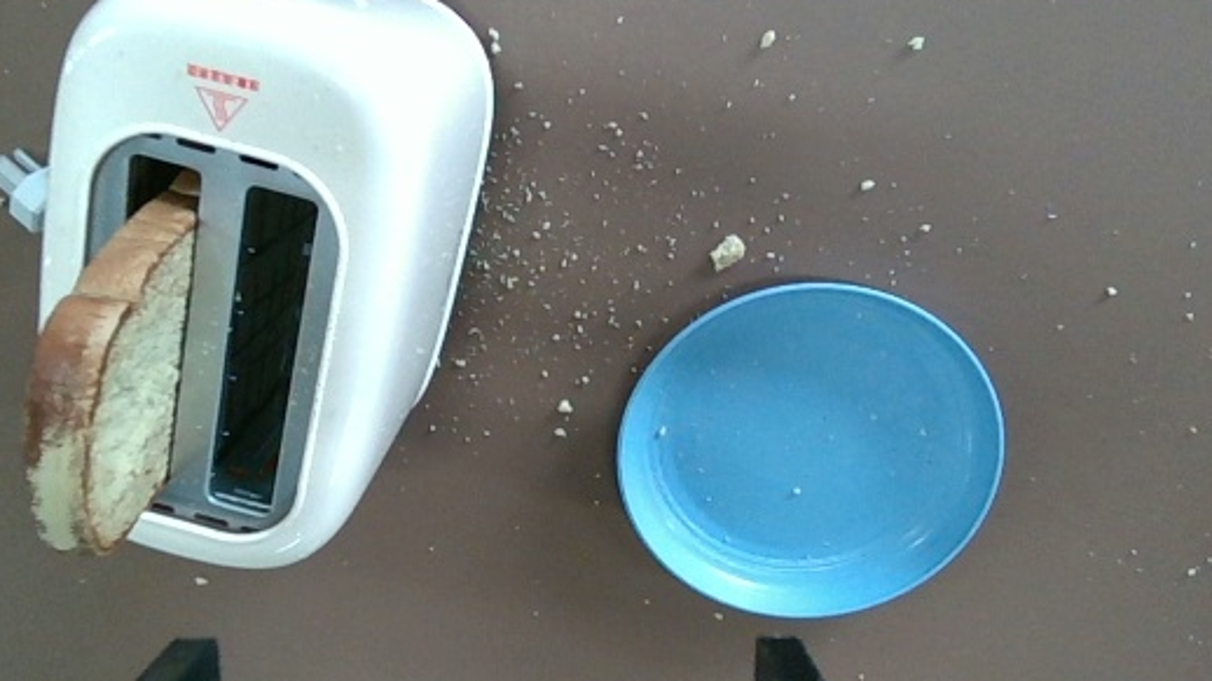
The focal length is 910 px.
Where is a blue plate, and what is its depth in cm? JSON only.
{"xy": [813, 434], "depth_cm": 48.4}
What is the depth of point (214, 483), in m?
0.350
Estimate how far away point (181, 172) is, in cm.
33.0
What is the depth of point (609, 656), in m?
0.553
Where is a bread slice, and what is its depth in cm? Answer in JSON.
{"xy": [106, 368], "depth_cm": 26.2}
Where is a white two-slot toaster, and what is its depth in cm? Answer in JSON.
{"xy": [324, 94], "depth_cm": 28.6}
